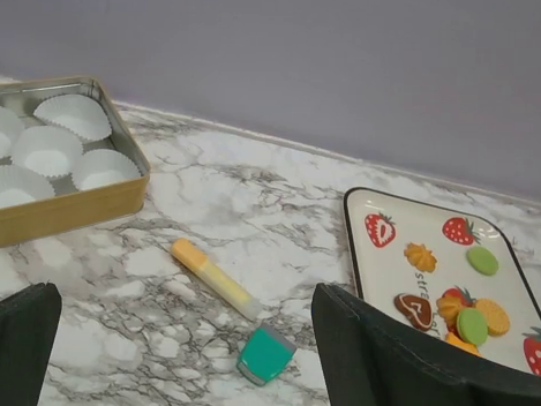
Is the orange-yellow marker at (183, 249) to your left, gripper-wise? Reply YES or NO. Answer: YES
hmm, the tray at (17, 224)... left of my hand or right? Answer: left
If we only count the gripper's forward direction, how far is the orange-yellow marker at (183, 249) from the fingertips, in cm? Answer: roughly 22.4 cm
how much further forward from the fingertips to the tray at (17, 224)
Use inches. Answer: roughly 8.3 in
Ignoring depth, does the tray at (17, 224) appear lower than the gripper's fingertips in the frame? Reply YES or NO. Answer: NO
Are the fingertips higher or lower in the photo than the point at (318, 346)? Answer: higher
